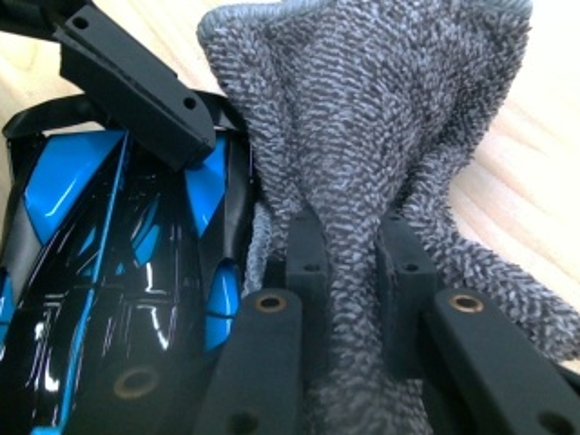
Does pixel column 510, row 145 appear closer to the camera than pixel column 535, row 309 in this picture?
no
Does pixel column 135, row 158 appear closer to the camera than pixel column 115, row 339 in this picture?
no
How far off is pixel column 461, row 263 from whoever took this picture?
about 3.3 inches
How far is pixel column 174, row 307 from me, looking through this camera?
about 3.5 inches
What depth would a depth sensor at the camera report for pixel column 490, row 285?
about 3.1 inches
